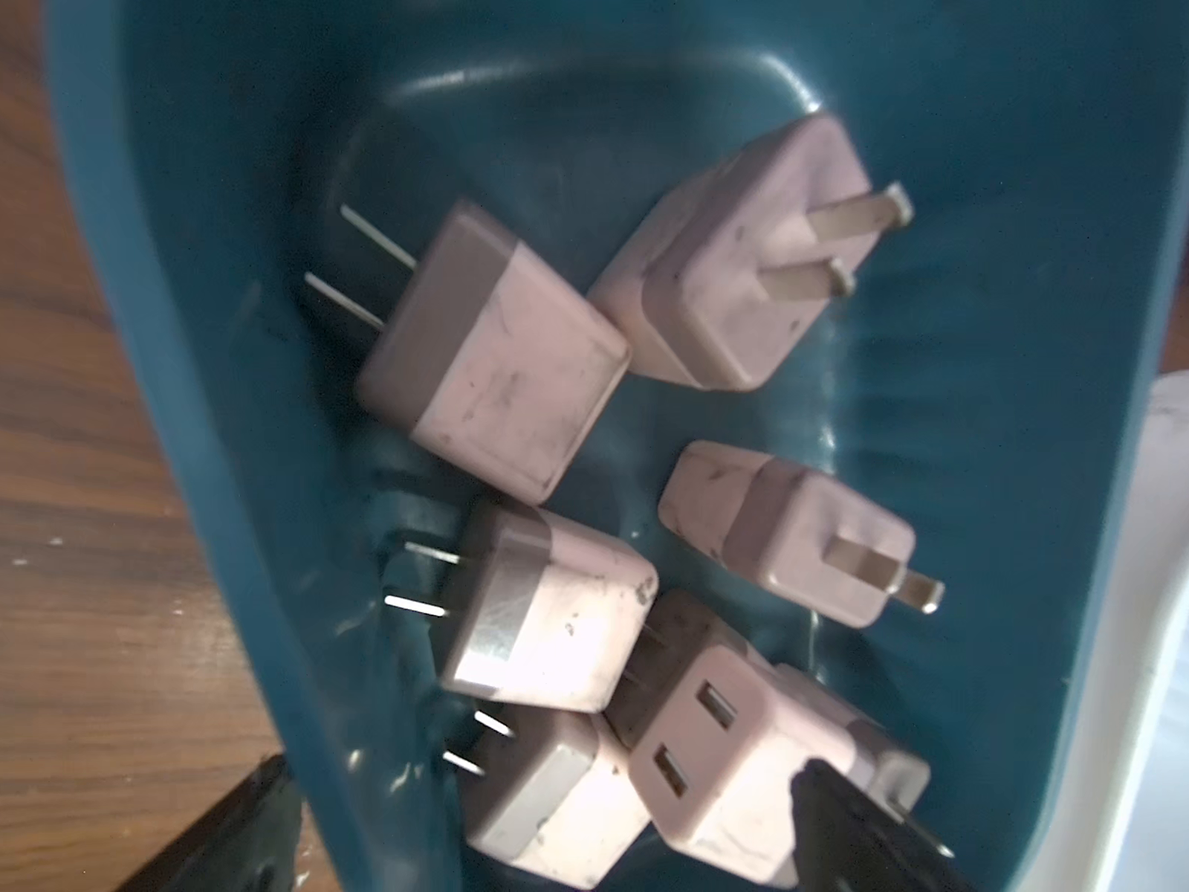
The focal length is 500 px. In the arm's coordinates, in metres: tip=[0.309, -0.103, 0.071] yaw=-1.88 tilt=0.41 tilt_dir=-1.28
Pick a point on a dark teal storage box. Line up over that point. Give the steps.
Dark teal storage box: at (961, 388)
Where the gripper would land: (511, 685)
Offset right in the image ≈ 0.115 m
Offset up in the image ≈ 0.057 m
Image right, in the arm's axes = (cos(yaw), sin(yaw)) = (cos(-1.88), sin(-1.88)) = (-0.304, -0.953)
Image up, in the arm's axes = (-sin(yaw), cos(yaw)) = (0.953, -0.304)
Move = offset right * image right + offset up * image up = 0.115 * (-0.304, -0.953) + 0.057 * (0.953, -0.304) = (0.019, -0.127) m
Target = tip + move = (0.309, -0.103) + (0.019, -0.127) = (0.328, -0.230) m
Length of the move = sqrt(0.019^2 + (-0.127)^2) = 0.128 m
Lined up before the move (within 0.02 m)? 0.128 >= 0.02, so no
